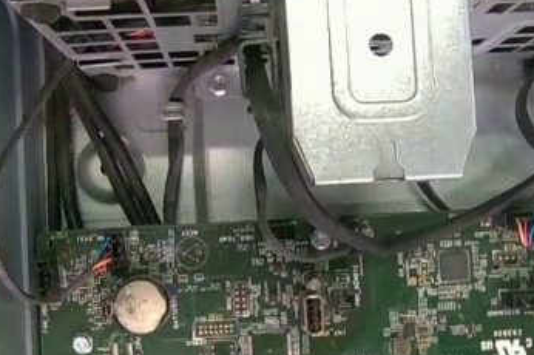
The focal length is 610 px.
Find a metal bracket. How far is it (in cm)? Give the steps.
Position in the image: (375, 22)
Edges: (284, 21), (467, 9)
Size in the image = sqrt((467 - 284)^2 + (21 - 9)^2) = 183 px
Physical size ≈ 4.9 cm
Depth = focal length * physical size / size in the image = 610 * 4.9 / 183 = 16.3 cm
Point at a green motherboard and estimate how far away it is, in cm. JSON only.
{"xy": [473, 331], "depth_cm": 24.1}
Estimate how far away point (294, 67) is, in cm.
15.9
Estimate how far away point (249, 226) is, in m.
0.241
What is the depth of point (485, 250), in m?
0.242
